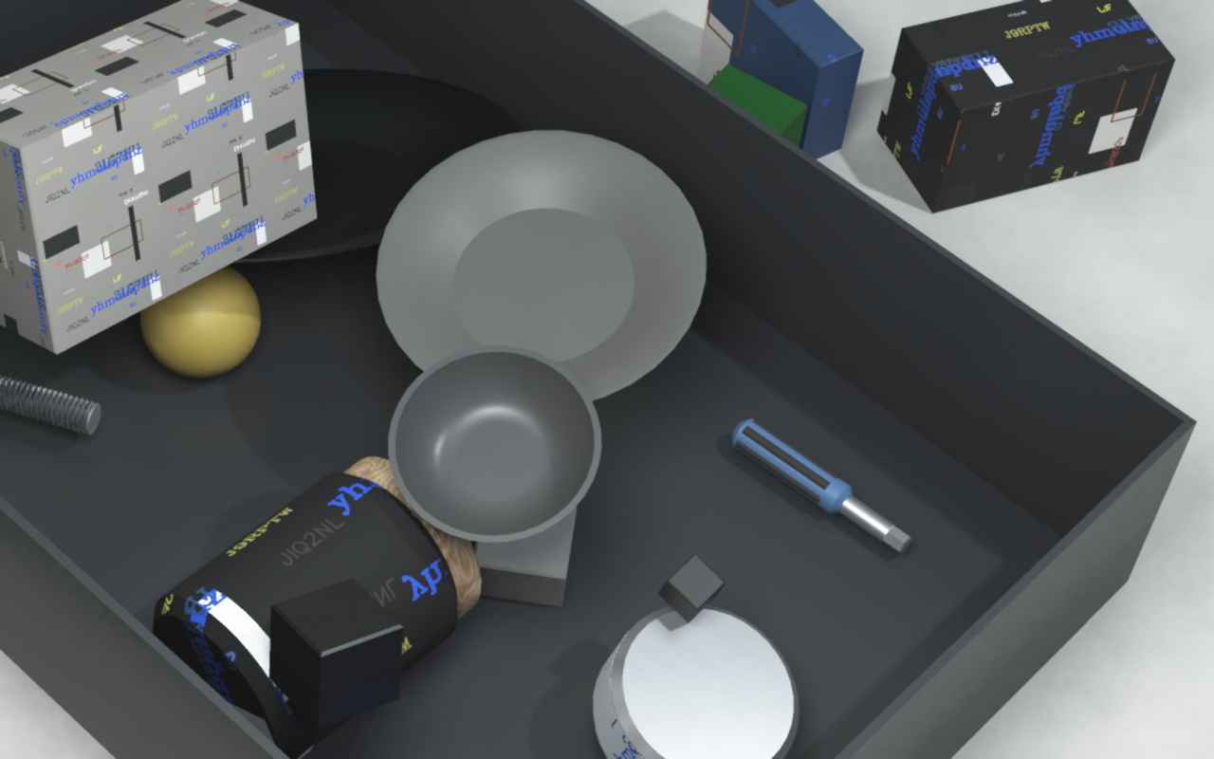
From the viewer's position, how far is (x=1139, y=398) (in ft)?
3.55

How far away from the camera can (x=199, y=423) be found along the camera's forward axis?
1.17 metres

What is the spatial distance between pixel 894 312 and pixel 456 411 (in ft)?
0.76

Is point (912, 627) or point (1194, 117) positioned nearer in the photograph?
point (912, 627)

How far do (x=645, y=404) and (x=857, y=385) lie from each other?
4.23 inches

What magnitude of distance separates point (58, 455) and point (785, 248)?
14.22 inches

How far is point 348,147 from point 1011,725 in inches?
17.76

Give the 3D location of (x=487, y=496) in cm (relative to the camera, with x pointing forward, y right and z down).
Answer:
(105.1, -5.1, 5.0)

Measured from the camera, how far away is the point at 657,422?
119.5 cm

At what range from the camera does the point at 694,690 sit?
1.04 meters

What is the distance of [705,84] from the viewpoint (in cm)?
118.1

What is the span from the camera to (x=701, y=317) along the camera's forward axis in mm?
1242

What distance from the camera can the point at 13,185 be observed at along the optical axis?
3.314 ft

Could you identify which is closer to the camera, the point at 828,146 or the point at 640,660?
the point at 640,660

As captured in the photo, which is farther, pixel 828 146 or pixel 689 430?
pixel 828 146

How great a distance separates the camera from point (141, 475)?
3.758ft

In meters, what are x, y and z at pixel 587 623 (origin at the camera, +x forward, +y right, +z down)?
(1.115, -0.009, 0.111)
